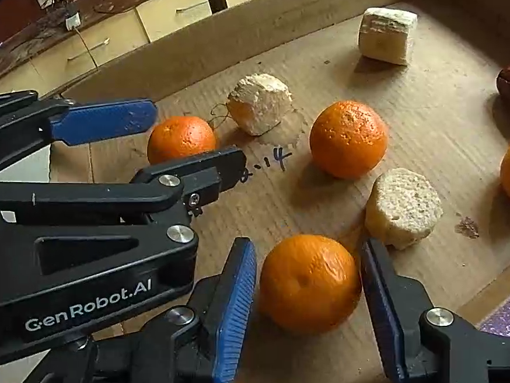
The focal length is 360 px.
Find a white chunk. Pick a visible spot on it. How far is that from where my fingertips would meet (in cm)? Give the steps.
Where the fingertips would meet: at (308, 253), depth ≈ 12.9 cm
White chunk: at (403, 209), depth ≈ 13.2 cm
Ahead = object depth - fingertip depth = 13.2 - 12.9 = 0.3 cm
Right of the fingertips ≈ 3.6 cm
Down from the fingertips ≈ -1.6 cm
Distance = √(ahead² + right² + down²) = √(0.3² + 3.6² + (-1.6)²) = 4.0 cm
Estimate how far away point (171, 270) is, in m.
0.082
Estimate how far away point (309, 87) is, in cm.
20.6
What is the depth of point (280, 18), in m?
0.228
